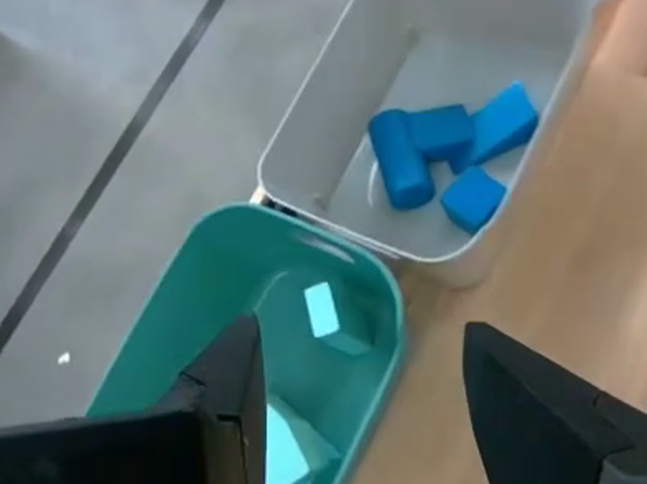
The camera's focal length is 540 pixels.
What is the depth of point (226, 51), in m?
1.758
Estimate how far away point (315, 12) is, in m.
1.679
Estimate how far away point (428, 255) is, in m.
0.345
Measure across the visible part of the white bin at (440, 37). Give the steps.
True size: about 14.5 cm
Opposite edges: (333, 33), (546, 133)
Apparent size = sqrt((546 - 333)^2 + (133 - 33)^2) = 235 px
